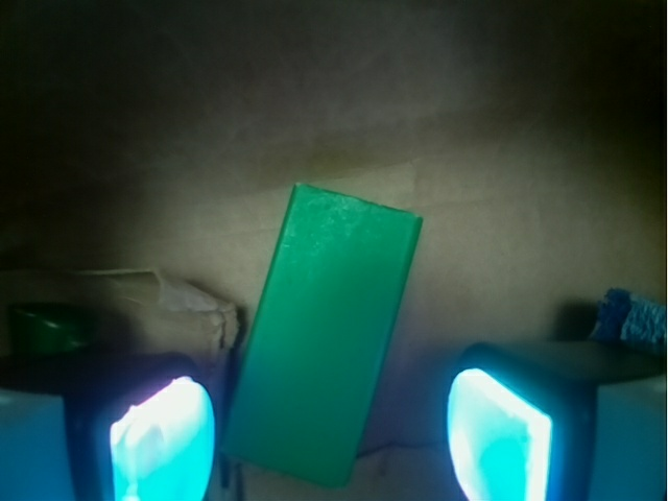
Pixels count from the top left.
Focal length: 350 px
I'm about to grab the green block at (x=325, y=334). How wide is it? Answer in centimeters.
2.7 centimeters
